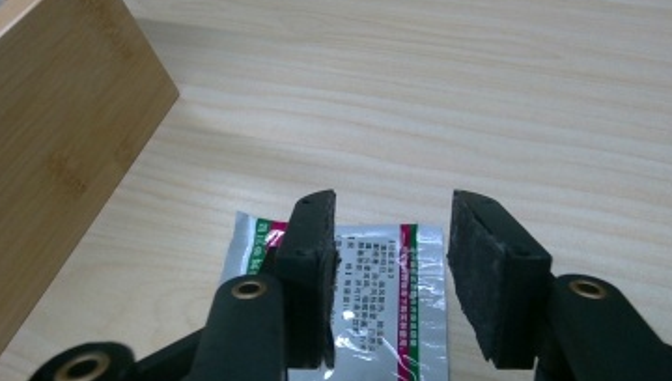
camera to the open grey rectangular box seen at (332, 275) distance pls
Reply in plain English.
I can't answer that: there isn't an open grey rectangular box in the photo.
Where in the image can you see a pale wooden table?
(484, 92)
